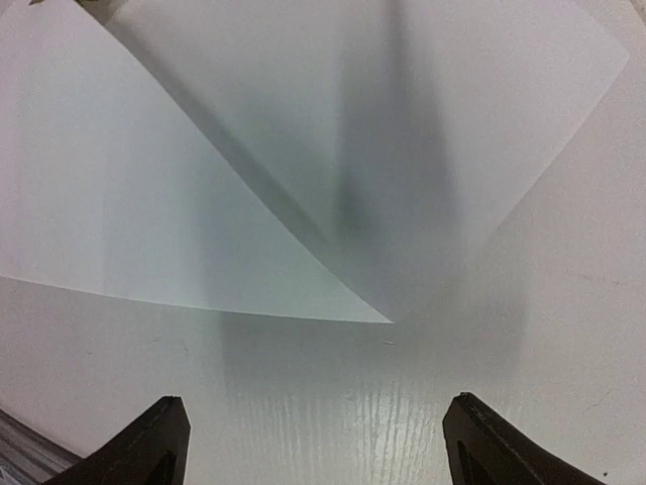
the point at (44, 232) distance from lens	8.0 inches
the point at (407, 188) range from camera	5.9 inches
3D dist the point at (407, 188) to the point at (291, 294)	2.8 inches
